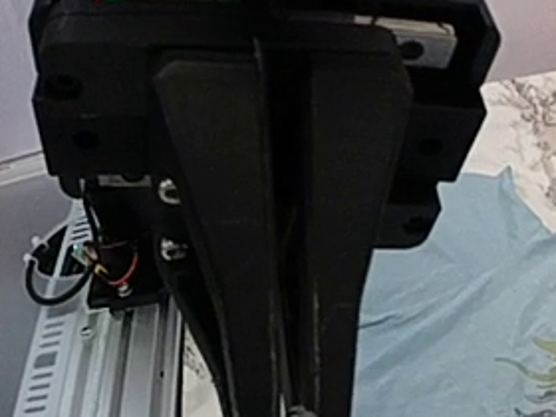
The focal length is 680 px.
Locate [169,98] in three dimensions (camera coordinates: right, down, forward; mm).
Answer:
(-19, -19, 117)

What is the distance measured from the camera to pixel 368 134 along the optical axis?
12.0cm

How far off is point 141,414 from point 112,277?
139 mm

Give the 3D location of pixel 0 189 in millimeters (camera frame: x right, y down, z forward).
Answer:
(-319, -24, 747)

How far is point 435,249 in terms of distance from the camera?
0.506 m

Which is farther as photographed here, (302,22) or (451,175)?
(451,175)

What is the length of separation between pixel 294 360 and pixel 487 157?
52.3cm

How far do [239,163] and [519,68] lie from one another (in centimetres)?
74.2

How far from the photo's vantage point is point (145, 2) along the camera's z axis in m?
0.128

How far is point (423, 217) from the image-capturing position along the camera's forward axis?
6.71 inches

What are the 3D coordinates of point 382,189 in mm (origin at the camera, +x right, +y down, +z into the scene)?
(18, -3, 117)

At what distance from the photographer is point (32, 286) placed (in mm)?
579

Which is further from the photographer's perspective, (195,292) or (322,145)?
(195,292)

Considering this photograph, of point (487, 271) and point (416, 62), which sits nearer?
point (416, 62)

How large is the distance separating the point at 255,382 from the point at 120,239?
1.574 feet

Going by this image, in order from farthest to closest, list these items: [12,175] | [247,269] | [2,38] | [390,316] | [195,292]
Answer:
[12,175] → [2,38] → [390,316] → [195,292] → [247,269]

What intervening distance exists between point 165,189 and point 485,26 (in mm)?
79

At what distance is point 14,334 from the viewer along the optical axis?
0.534 m

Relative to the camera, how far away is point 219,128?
4.59 inches

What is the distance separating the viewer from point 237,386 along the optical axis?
107mm

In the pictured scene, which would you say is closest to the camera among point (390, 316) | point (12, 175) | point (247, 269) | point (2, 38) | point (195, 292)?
point (247, 269)

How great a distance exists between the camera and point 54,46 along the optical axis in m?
0.120

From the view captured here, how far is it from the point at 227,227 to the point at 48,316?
1.564 ft
